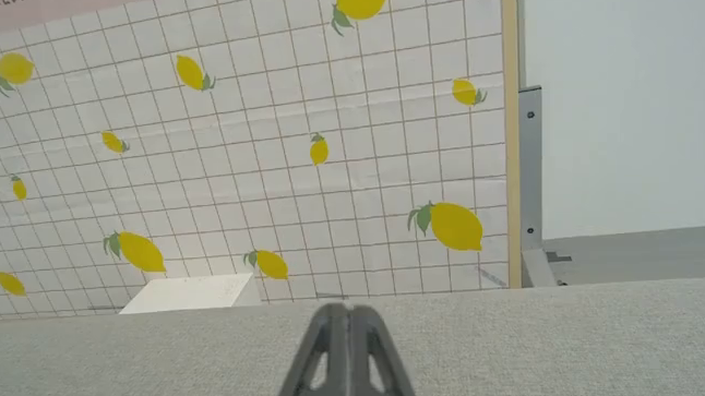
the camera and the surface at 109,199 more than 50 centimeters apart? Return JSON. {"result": true}
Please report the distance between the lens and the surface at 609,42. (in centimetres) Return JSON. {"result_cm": 92.6}
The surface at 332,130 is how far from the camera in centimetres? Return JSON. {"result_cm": 85.5}
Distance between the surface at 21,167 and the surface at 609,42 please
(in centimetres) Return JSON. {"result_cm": 104.6}
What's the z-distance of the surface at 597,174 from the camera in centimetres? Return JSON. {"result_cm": 100.5}
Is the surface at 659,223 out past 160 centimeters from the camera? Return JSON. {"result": false}
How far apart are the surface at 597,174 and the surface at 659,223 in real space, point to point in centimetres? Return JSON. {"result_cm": 15.4}
